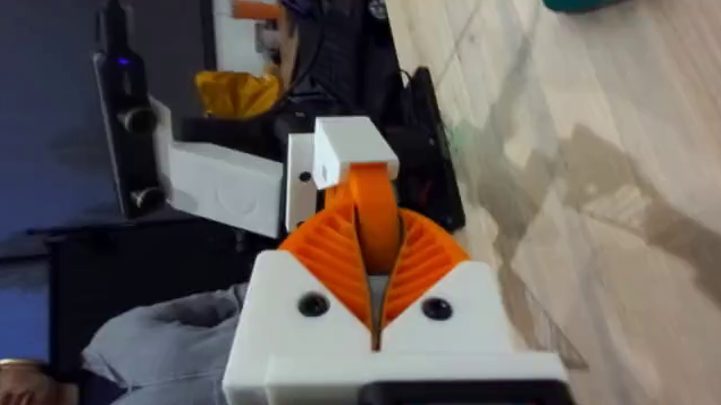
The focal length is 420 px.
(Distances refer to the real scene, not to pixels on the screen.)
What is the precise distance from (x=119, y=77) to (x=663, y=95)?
0.321 m

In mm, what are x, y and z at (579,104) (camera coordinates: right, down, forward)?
(152, -68, 285)

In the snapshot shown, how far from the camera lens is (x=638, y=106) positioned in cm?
24.4

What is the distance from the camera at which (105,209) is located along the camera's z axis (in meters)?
1.916

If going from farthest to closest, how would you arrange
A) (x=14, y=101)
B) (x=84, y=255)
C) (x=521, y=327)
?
(x=14, y=101) → (x=84, y=255) → (x=521, y=327)

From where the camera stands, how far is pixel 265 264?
145 mm

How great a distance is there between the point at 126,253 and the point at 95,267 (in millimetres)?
112

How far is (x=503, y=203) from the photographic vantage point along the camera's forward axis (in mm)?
373

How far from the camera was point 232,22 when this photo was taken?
2.061m

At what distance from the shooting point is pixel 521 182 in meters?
0.347

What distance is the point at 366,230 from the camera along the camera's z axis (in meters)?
0.173

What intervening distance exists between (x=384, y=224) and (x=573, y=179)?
0.189 metres

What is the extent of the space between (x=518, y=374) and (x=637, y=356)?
0.212 metres

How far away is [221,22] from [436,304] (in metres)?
2.238

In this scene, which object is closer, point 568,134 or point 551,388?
point 551,388

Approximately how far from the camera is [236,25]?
2067 mm

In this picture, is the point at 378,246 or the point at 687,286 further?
the point at 687,286

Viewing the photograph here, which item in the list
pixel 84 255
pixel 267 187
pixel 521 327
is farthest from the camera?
pixel 84 255

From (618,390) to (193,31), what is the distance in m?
2.199

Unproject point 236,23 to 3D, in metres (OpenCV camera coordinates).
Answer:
(-0.617, -0.896, 2.067)

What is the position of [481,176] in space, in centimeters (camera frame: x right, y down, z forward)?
(11.7, -2.5, 40.0)

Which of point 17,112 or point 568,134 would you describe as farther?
point 17,112

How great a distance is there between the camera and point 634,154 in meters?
0.250
